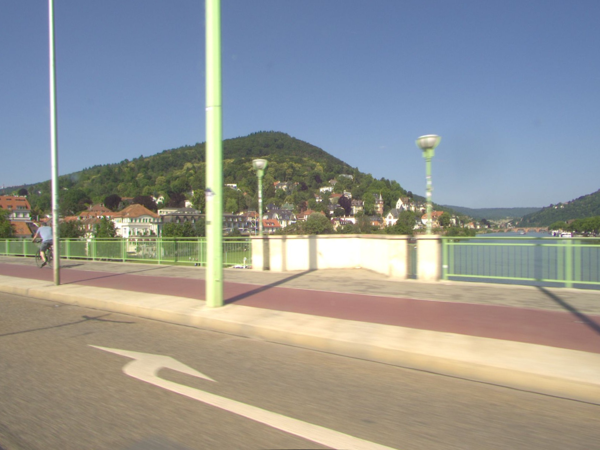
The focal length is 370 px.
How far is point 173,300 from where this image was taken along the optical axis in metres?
7.26

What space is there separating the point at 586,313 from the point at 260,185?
8994 millimetres

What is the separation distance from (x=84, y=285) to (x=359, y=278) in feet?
23.3

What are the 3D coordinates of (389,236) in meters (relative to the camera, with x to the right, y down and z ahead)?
(2.33, 0.29, 9.52)

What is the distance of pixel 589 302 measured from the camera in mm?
6500

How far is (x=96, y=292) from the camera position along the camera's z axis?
27.6ft

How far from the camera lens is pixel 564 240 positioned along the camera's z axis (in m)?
7.74

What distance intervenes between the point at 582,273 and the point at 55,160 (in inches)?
510

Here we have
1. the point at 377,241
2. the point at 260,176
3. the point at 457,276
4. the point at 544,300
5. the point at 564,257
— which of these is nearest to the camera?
the point at 544,300

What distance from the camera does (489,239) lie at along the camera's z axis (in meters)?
8.50

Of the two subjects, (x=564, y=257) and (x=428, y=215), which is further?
(x=428, y=215)

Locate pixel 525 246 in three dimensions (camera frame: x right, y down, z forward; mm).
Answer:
(5007, 461, 8116)

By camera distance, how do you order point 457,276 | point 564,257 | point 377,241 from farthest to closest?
point 377,241
point 457,276
point 564,257

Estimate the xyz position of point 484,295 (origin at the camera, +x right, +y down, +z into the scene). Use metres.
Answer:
(3.58, 1.32, 7.08)

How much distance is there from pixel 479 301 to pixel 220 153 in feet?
17.7

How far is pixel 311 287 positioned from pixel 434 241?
3.22 metres

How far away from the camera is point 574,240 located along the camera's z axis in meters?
7.65

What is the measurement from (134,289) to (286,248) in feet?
15.1

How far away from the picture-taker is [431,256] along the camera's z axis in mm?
9005

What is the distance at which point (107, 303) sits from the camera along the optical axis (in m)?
7.54

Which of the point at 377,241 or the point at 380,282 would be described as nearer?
the point at 380,282

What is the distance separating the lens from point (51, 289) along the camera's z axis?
9054 mm

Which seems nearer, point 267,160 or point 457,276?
point 457,276
